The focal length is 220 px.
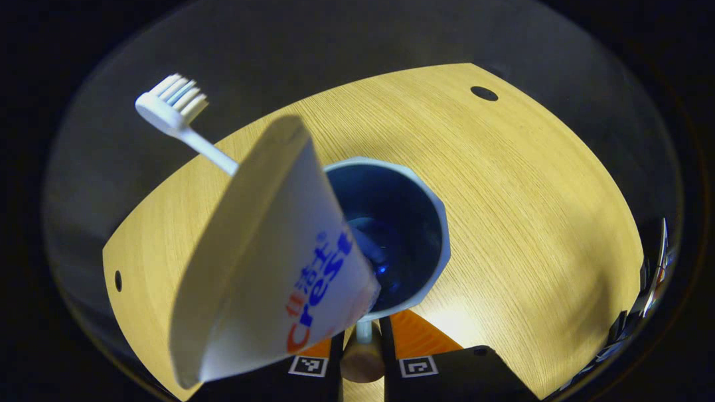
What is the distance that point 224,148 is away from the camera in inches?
11.31

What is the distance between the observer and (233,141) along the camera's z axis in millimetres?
289

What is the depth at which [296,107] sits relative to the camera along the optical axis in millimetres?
302

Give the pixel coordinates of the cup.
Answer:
[397, 234]

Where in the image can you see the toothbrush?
[172, 105]

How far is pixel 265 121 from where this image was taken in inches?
11.73

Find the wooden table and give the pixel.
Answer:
(530,201)

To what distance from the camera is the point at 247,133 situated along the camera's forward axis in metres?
0.292

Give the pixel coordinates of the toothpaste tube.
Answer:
(263, 261)

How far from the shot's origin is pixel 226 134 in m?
0.280
